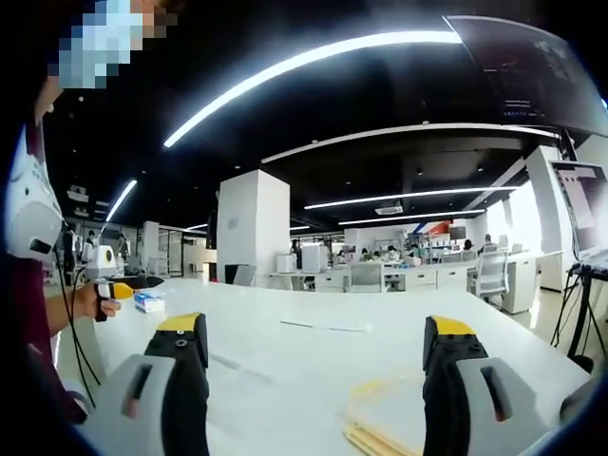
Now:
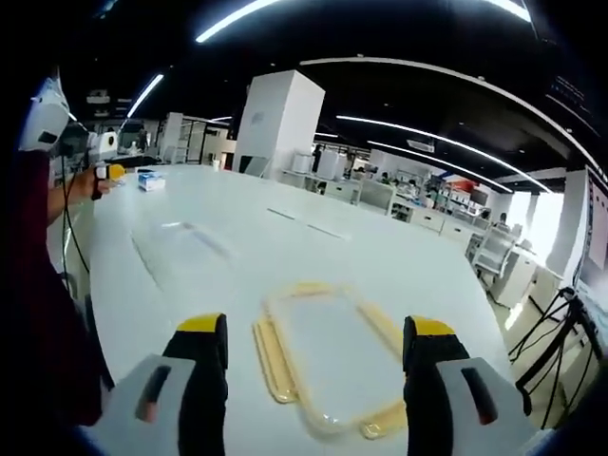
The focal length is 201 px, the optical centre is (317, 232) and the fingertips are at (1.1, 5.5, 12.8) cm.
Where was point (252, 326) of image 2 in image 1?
[346, 438]
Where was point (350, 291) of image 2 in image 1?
[406, 375]
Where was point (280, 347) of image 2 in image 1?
[386, 444]
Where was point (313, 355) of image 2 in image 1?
[413, 435]
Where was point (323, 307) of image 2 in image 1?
[394, 397]
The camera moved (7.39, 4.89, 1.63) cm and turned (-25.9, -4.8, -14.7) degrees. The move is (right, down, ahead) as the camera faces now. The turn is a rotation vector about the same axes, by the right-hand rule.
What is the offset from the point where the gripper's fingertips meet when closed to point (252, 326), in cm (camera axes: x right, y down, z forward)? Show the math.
In image 1: (346, 438)
Lens distortion: significant, but it mostly cancels in the depth
Without the rotation = (346, 438) rotated by (25.9, 4.8, 14.7) degrees = (324, 308)
Disparity in x = 324 - 252 = 72 px
Pixels from centre = 324 - 317 = 7 px
Depth = (focal length × move right - pixels from centre × move ahead) / disparity = (201 × 7.39 - 7 × 1.63) / 72 = (1485.39 - 11.41) / 72 = 1473.98 / 72 = 20.5 cm
Right of the camera ≈ -7.5 cm
Down from the camera ≈ 10.8 cm
From the fingertips = (right, down, depth) - fingertips = (-7.5, 10.8, 20.5) - (1.1, 5.5, 12.8) = (-8.6, 5.3, 7.7) cm
Would the fingertips close on that exact spot? no
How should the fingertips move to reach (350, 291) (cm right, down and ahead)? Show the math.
In image 1: (406, 375)
Lens distortion: too large to triangulate
Depth ≈ 32.7 cm
Right of the camera ≈ 5.6 cm
Down from the camera ≈ 10.0 cm
From the fingertips = (right, down, depth) - fingertips = (5.6, 10.0, 32.7) - (1.1, 5.5, 12.8) = (4.5, 4.5, 19.9) cm
Would the fingertips close on that exact spot? no
